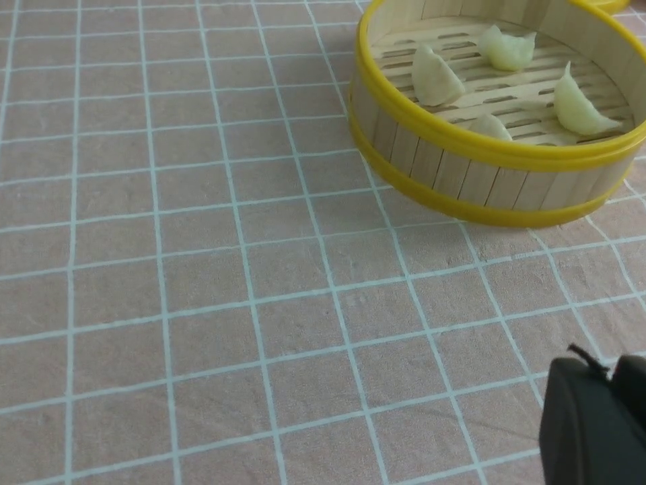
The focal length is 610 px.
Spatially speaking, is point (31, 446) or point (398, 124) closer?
point (31, 446)

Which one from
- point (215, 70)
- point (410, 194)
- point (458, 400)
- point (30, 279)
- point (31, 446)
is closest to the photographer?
point (31, 446)

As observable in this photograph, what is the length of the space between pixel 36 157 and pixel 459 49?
32.4cm

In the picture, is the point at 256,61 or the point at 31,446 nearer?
the point at 31,446

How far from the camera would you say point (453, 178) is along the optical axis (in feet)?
1.27

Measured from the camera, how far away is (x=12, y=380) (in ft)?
1.04

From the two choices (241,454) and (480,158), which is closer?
(241,454)

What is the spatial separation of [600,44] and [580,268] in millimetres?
195

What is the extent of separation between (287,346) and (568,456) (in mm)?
248

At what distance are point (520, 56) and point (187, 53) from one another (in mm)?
264

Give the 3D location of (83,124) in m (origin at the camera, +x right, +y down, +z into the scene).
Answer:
(-0.166, -0.082, 0.439)

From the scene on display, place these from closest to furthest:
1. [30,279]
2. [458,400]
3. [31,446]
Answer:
[31,446] → [458,400] → [30,279]

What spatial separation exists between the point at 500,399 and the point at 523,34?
0.33 m

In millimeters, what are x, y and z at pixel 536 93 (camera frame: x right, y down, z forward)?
(161, -112, 452)

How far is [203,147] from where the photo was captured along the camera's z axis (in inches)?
17.10

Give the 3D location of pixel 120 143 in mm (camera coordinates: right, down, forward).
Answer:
(-138, -68, 430)

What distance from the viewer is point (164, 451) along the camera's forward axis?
29.8cm

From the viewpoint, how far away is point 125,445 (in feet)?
0.98

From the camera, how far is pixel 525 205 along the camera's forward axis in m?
0.39

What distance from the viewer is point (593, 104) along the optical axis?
444 mm

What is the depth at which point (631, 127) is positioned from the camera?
426mm

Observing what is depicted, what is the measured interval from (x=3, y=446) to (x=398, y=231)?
246 mm

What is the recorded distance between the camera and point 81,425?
304 mm
